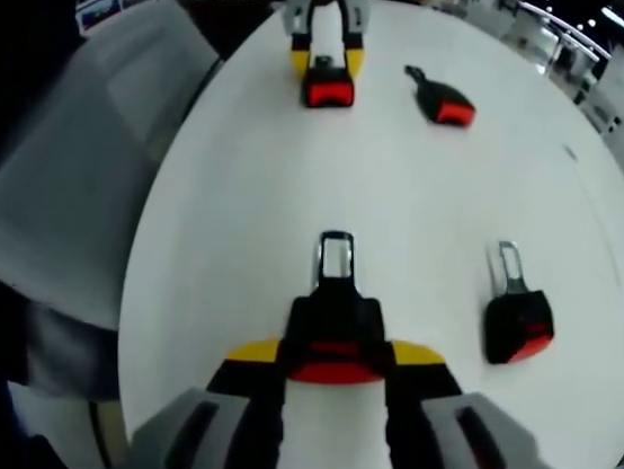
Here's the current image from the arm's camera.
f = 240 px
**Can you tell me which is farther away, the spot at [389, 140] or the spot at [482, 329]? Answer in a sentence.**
The spot at [389, 140] is the more distant one.

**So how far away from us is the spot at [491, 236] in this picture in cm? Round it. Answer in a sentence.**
Its depth is about 15cm.

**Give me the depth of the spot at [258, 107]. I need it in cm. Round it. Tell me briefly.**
23cm, roughly.

